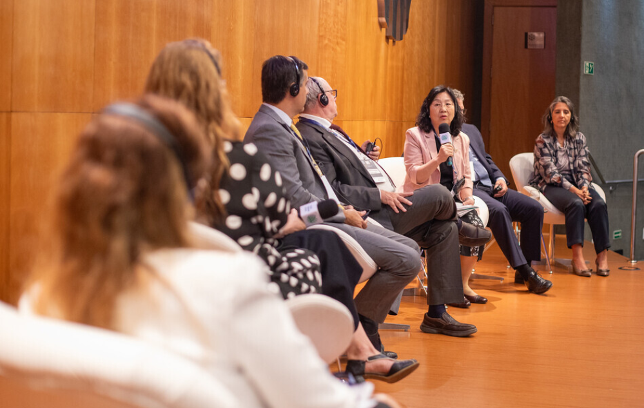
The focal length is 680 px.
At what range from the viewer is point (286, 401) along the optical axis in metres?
0.95

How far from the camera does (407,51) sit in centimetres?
745

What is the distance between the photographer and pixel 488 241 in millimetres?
4438

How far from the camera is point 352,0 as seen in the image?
585 cm

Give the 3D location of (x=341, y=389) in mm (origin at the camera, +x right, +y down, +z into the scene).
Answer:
(31, 284, 1037)

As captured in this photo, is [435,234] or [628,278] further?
[628,278]

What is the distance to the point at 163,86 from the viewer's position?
1815 millimetres

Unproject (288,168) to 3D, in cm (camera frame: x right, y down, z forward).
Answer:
(-15, -16, 296)

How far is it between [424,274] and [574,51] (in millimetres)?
4026

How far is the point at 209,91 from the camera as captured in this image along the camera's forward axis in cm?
179

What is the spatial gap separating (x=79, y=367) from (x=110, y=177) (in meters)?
0.25

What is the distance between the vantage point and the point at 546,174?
5.85 m

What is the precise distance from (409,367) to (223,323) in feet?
6.08

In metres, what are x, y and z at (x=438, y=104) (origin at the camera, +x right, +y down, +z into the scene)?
(0.78, -0.67, 4.54)

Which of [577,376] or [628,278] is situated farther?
[628,278]

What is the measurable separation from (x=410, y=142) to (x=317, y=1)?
1.49 meters

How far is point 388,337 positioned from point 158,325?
9.75 feet

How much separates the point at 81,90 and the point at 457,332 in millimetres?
2318

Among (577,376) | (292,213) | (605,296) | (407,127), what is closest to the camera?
(292,213)

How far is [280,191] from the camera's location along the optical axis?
2.09 metres

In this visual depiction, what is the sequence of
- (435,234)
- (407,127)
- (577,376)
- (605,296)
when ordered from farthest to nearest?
(407,127) > (605,296) > (435,234) > (577,376)

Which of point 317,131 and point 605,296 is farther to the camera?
point 605,296

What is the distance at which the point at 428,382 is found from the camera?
9.89ft
